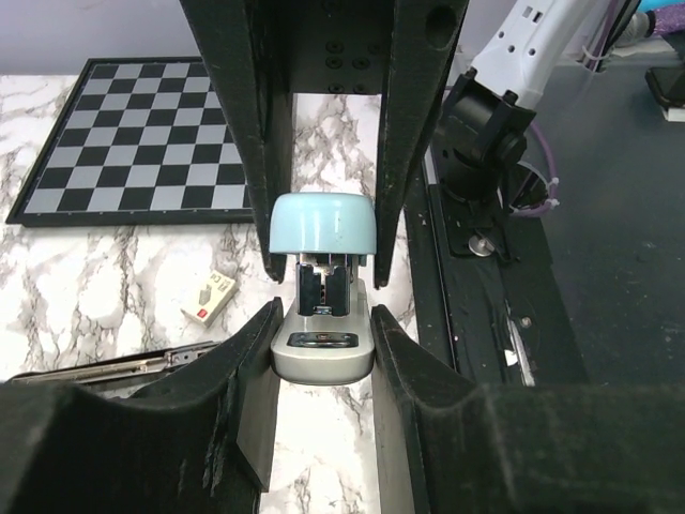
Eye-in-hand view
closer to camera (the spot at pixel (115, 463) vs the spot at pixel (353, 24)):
The spot at pixel (115, 463).
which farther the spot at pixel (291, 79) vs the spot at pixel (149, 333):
The spot at pixel (149, 333).
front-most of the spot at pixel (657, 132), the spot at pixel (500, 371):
The spot at pixel (500, 371).
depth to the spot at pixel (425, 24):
103 millimetres.
